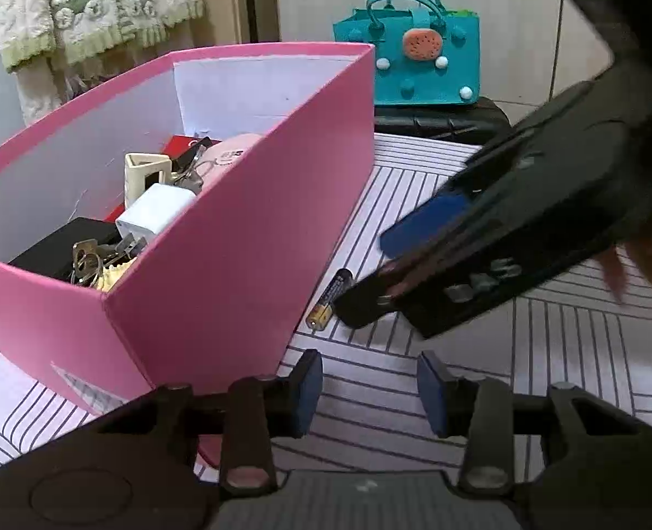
The camera is separated from pixel (366,104) by 0.289 m.
Along the camera's viewing axis, pixel (397,61) is 0.760 m out.
The nearer to the camera, of pixel (233,56) and pixel (409,123), is pixel (233,56).
Pixel (486,271) is at a depth of 0.097 m.
As for pixel (86,276) and pixel (552,54), the farther away is pixel (552,54).
